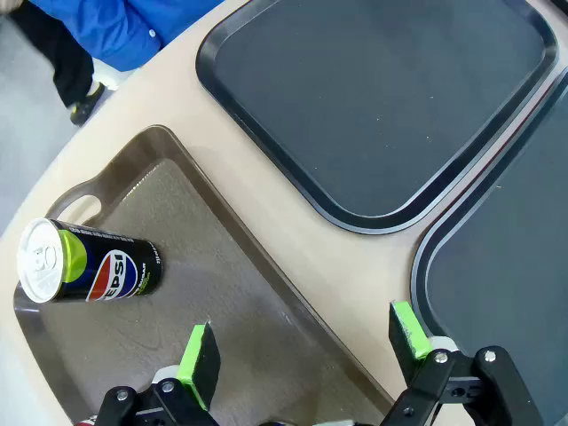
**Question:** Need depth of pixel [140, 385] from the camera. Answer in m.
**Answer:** 0.250

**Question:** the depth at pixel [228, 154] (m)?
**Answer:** 0.265

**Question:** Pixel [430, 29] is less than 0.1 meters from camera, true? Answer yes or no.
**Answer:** no

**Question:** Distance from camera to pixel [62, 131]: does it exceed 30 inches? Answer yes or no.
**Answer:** yes

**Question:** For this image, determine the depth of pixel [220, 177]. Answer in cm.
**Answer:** 26.3

